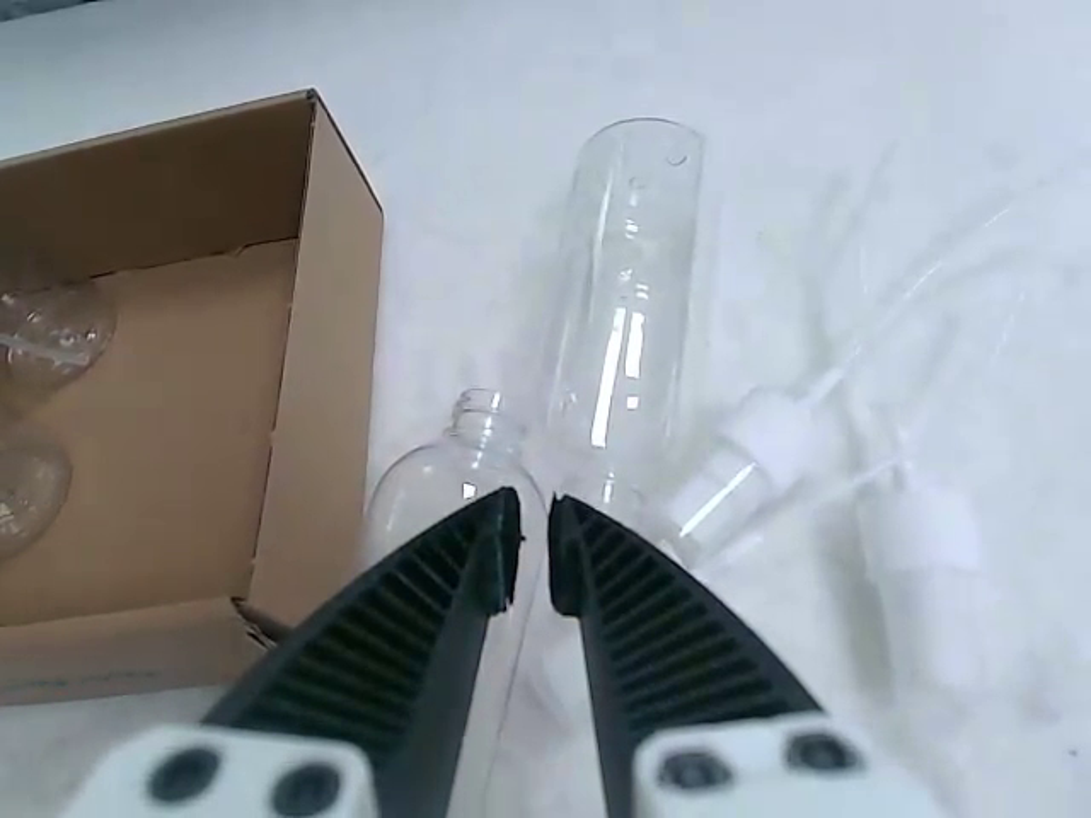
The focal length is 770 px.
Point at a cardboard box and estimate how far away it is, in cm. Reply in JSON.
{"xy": [225, 225], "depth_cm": 25.6}
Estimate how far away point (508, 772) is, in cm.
17.2
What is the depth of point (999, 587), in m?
0.176
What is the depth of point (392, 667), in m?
0.094
